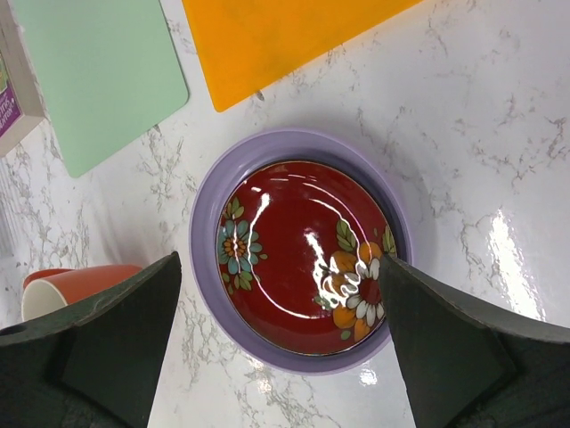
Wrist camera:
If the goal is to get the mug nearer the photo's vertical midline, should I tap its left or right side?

left

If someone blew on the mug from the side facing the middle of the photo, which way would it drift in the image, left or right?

left

